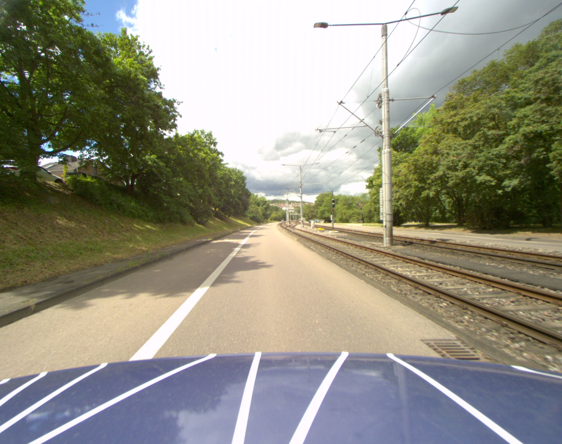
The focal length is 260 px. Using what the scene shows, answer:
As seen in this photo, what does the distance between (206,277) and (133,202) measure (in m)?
15.0

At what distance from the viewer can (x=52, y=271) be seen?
7130 mm

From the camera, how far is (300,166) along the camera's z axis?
44.1 meters

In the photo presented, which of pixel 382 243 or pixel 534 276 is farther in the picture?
pixel 382 243

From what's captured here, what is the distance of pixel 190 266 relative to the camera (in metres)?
9.48

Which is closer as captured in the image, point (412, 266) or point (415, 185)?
point (412, 266)

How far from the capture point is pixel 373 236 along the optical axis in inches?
852

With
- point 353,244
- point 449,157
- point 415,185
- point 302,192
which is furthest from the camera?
point 302,192

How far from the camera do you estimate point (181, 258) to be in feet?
38.9

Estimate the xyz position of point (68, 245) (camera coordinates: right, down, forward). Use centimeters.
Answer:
(-852, 94, 951)

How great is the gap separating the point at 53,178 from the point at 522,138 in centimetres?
3033

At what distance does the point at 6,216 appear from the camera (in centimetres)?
913

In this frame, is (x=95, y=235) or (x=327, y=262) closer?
(x=327, y=262)

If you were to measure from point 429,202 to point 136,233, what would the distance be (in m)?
25.8

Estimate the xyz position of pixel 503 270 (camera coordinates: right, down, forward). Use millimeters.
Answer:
(6156, 1349, 7781)

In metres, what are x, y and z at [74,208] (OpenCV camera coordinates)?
(-11.92, -0.77, 13.73)

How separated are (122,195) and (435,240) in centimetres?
2257

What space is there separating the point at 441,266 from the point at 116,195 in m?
21.3

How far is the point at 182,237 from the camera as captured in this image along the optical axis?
19771mm

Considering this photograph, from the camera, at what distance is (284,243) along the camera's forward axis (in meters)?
18.5

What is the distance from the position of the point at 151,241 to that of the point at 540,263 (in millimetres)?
17521

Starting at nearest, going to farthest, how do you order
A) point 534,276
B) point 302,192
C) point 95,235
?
point 534,276, point 95,235, point 302,192

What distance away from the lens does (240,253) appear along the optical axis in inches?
525
